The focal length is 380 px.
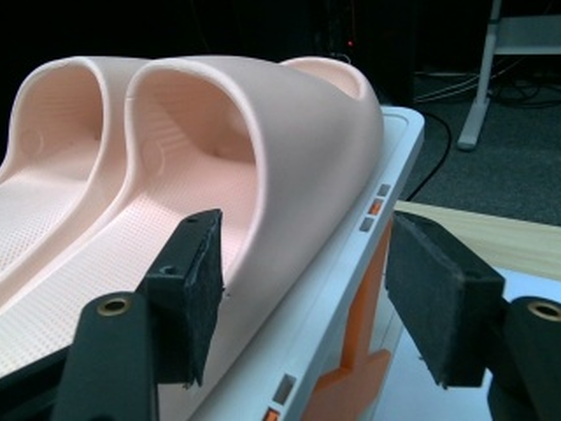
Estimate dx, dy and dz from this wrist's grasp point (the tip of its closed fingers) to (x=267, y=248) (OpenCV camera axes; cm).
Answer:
(-1.0, 0.7, 2.6)

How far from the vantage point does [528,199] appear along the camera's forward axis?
131.7 cm

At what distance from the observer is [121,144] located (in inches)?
7.68

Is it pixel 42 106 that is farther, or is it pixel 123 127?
pixel 42 106

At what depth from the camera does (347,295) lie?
0.155 meters

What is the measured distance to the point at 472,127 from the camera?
1.629m

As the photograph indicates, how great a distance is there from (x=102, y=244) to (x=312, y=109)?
106 millimetres

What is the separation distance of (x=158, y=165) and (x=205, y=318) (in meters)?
0.125

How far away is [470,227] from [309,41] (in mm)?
1293

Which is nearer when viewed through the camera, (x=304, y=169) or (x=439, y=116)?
(x=304, y=169)

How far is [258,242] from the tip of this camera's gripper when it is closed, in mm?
27

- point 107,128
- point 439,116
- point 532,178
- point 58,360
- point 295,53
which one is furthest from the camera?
point 439,116

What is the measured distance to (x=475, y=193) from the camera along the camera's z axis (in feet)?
4.538

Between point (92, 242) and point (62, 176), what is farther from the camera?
point (62, 176)

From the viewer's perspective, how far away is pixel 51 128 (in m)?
0.239

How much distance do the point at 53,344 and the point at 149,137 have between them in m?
0.103

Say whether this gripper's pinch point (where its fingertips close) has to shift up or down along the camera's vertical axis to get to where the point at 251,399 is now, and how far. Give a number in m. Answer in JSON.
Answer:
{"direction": "down", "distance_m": 0.056}

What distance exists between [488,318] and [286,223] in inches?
3.32

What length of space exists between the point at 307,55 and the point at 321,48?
0.124 metres

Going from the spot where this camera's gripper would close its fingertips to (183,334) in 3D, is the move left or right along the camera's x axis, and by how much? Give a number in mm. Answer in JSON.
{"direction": "left", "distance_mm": 23}

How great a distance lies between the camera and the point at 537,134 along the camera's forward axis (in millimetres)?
1569

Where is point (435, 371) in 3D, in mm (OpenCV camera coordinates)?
(32, 33, 78)

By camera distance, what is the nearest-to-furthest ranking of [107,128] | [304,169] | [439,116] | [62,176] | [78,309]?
[78,309], [304,169], [107,128], [62,176], [439,116]

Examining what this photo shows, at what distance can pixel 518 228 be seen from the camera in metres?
0.410

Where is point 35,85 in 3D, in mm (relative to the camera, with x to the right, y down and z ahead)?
(-139, -72, 211)

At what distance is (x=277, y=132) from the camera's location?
14.3 cm

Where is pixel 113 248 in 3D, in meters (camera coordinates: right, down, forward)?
(-0.069, 0.015, 0.154)
